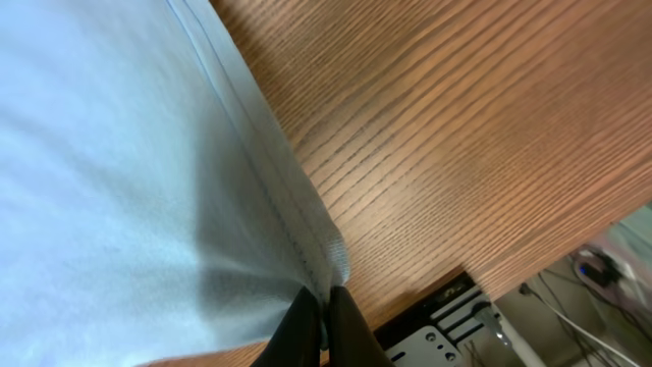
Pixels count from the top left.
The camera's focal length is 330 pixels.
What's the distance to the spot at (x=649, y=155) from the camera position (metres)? about 0.279 m
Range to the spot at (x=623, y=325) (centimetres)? about 118.4 cm
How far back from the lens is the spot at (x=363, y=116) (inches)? about 9.2 in
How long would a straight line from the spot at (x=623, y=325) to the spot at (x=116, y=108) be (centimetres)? about 165.9 cm
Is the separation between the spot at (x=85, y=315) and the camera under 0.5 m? yep
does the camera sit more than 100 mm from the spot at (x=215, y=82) yep
